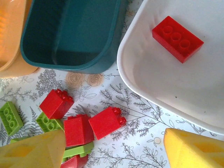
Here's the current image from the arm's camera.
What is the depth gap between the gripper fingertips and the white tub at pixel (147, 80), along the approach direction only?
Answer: 5 in
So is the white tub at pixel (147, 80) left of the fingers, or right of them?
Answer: right
